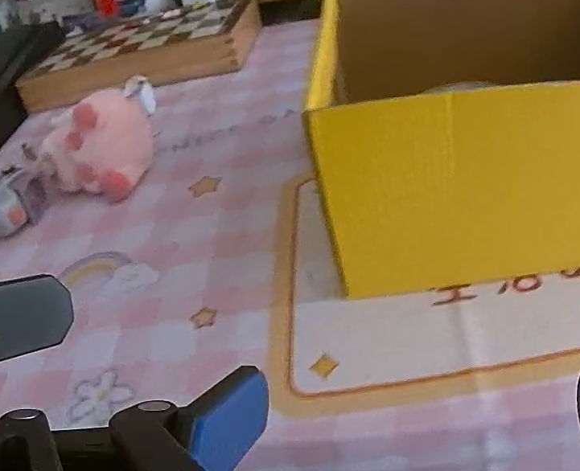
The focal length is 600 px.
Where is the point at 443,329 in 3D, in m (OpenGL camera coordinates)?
(0.078, -0.049, -0.300)

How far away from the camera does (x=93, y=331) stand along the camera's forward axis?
0.360 meters

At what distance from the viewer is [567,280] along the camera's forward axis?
302mm

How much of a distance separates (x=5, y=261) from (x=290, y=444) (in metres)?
0.301

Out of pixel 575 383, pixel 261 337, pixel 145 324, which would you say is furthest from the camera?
pixel 145 324

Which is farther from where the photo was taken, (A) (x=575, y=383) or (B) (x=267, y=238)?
(B) (x=267, y=238)

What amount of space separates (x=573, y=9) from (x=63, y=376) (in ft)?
1.452

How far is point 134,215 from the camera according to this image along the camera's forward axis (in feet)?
1.482

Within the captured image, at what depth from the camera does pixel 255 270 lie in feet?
1.217

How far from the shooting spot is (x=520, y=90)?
24.2 centimetres

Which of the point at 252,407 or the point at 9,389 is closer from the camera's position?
the point at 252,407

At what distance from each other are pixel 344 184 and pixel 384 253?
0.048m

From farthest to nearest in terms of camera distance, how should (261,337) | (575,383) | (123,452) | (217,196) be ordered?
1. (217,196)
2. (261,337)
3. (575,383)
4. (123,452)

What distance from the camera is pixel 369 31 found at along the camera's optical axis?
1.444 ft

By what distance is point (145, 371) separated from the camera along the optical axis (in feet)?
1.066

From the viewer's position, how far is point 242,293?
1.169 ft

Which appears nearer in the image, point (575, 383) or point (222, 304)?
point (575, 383)

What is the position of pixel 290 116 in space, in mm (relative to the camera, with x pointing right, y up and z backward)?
(-1, 103, -521)

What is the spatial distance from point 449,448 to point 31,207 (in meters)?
0.376

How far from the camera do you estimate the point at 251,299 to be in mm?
351

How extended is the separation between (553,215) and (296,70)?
38.2 cm

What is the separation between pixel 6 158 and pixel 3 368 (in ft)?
1.079

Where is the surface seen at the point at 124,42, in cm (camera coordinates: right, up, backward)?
(-20.5, 22.4, -67.3)
